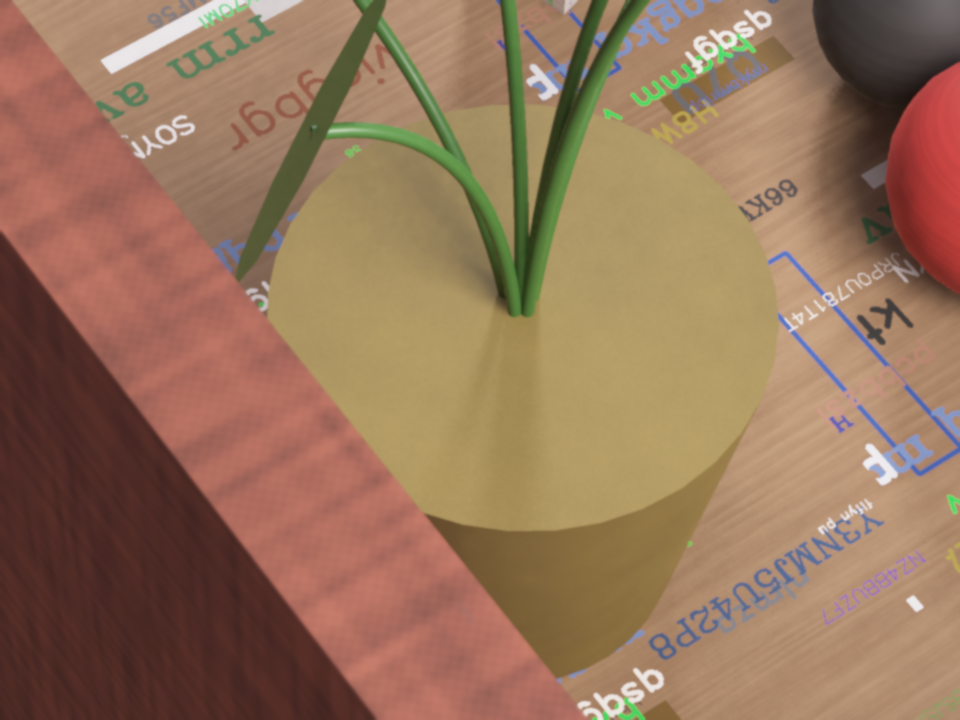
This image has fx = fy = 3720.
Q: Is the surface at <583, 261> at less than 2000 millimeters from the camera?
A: Yep.
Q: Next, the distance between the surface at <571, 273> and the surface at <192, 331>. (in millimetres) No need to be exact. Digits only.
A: 554
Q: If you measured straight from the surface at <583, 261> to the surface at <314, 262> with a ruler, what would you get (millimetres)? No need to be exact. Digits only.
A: 73
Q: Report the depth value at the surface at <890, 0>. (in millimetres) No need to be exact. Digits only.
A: 1143
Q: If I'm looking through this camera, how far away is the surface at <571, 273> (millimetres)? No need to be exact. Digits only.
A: 1006
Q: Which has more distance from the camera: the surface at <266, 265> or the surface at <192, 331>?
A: surface at <266, 265>
